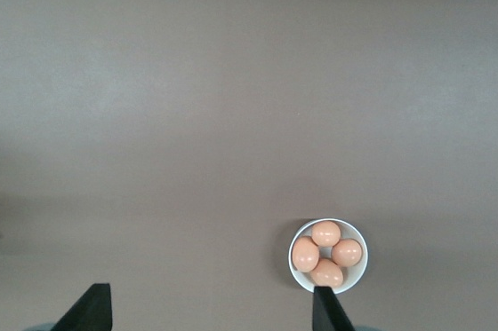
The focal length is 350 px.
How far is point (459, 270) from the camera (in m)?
0.56
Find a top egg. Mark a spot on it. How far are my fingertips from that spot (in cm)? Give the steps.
Where the fingertips would meet: pixel (215, 293), depth ≈ 16.4 cm
Top egg: pixel (325, 232), depth ≈ 51.1 cm
Forward = object depth - fingertip depth = 51.1 - 16.4 = 34.7 cm
Right of the fingertips ≈ 14.2 cm
Down from the fingertips ≈ 3.7 cm
Distance = sqrt(forward^2 + right^2 + down^2) = sqrt(34.7^2 + 14.2^2 + 3.7^2) = 37.7 cm
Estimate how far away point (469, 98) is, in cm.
53.7
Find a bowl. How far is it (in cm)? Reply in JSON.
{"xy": [353, 273], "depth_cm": 52.1}
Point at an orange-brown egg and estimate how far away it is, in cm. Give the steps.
Location: (327, 273)
Opposite edges: (316, 267), (340, 285)
Span in pixels = sqrt((340 - 316)^2 + (285 - 267)^2) = 30 px
Actual span ≈ 4.3 cm
Depth = focal length * actual span / span in pixels = 350 * 4.3 / 30 = 50.2 cm
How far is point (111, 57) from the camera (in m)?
0.54
